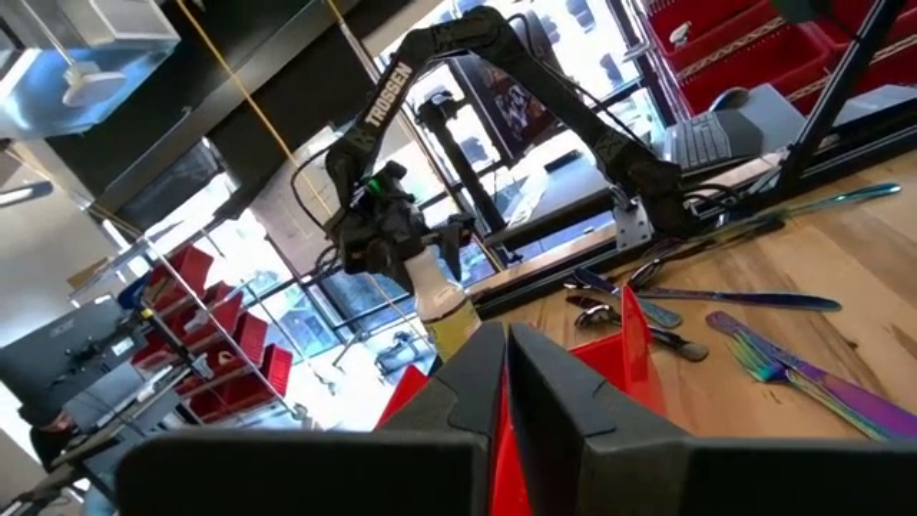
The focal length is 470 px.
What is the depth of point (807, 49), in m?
2.08
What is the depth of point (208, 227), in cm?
379.3
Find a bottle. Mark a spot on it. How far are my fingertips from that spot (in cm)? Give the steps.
Where the fingertips would meet: pixel (505, 343), depth ≈ 11.0 cm
Bottle: pixel (447, 314), depth ≈ 56.2 cm
Forward = object depth - fingertip depth = 56.2 - 11.0 = 45.2 cm
Right of the fingertips ≈ -2.8 cm
Down from the fingertips ≈ 4.4 cm
Total distance = √(forward² + right² + down²) = √(45.2² + (-2.8)² + 4.4²) = 45.5 cm
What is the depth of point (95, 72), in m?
3.02
